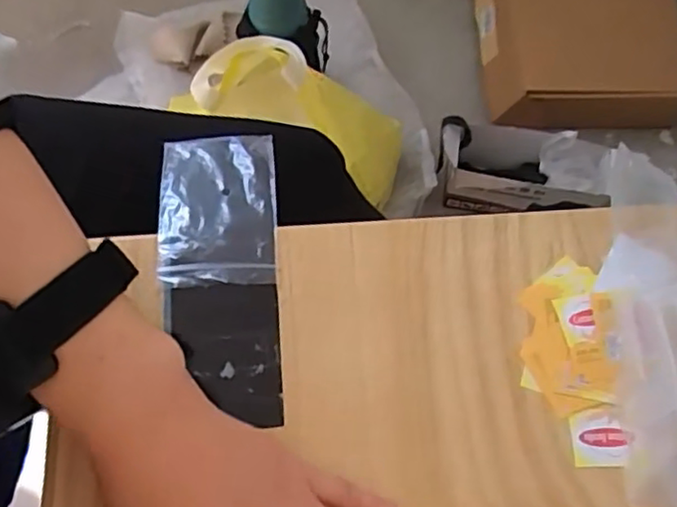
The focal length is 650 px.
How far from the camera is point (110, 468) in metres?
0.26

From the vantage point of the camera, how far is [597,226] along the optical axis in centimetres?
38.4

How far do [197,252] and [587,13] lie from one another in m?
1.07

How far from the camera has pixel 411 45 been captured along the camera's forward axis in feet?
3.90

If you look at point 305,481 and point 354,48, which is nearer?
point 305,481

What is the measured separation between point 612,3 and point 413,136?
0.52m

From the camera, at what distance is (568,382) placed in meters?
0.35

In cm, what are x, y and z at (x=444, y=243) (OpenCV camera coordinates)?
(6.2, -0.6, 37.6)

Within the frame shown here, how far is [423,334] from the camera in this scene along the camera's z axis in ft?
1.17

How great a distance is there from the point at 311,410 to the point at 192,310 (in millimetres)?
85

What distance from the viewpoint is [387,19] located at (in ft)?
3.91

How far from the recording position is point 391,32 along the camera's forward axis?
3.902ft

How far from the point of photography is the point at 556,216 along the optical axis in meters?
0.39

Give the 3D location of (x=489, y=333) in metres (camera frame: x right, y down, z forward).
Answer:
(0.083, 0.044, 0.357)

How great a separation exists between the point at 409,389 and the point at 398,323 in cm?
3.7

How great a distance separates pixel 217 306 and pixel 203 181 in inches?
3.18

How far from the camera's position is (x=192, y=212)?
0.38 metres

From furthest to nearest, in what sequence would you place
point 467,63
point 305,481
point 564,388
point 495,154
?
point 467,63, point 495,154, point 564,388, point 305,481

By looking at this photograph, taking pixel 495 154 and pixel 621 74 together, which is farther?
pixel 621 74

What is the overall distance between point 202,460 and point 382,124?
0.66 meters

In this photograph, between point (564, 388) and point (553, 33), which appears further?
point (553, 33)

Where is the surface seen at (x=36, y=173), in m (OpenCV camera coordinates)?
(-0.127, -0.034, 0.274)

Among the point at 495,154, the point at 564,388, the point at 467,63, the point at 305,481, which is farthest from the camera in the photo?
the point at 467,63
